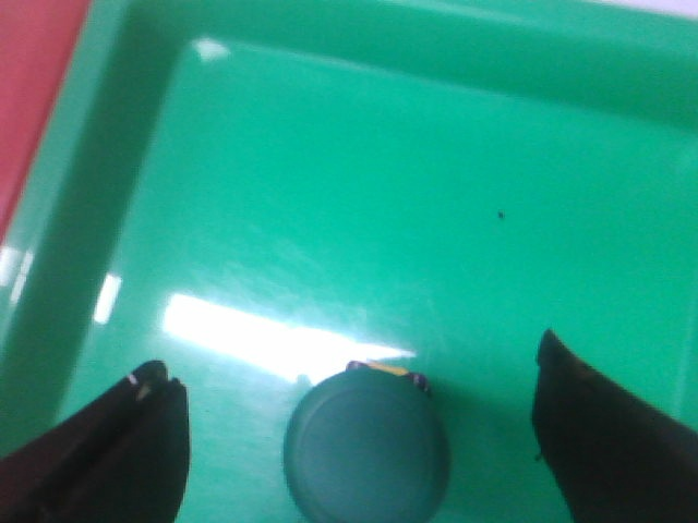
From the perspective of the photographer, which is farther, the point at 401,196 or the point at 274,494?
the point at 401,196

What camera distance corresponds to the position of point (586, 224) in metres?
0.200

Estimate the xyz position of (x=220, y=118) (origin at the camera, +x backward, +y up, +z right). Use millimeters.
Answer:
(-224, 54, -52)

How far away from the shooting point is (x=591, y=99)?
7.98 inches

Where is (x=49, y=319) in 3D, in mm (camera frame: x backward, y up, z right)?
(-194, -25, -106)

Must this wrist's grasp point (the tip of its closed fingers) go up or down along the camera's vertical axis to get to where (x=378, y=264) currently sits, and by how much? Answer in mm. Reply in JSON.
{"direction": "up", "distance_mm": 26}

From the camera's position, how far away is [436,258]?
203 mm

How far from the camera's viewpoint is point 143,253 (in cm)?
21.3

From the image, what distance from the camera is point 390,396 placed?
4.79 inches

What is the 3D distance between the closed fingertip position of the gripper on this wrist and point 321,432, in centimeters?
1.3

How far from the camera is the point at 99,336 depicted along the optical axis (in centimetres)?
20.6

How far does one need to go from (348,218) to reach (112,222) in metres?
0.093

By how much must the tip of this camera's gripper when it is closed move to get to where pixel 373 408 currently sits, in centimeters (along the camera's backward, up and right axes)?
(-0.4, -0.4, 0.3)

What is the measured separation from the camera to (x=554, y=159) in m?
0.206

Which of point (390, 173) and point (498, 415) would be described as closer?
point (498, 415)

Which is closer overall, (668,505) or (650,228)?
(668,505)

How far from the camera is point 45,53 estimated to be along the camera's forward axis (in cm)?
20.5

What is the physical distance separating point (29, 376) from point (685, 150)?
0.824 ft

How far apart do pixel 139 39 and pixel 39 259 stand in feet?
0.305

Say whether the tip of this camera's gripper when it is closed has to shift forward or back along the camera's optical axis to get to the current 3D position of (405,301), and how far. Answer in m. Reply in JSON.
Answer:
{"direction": "forward", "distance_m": 0.084}

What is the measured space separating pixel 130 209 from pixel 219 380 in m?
0.078

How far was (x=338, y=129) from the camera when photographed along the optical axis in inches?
8.58

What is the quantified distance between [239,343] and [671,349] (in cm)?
15.4

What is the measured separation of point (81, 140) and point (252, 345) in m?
0.098

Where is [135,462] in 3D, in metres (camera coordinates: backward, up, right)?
(-0.095, -0.038, -0.037)
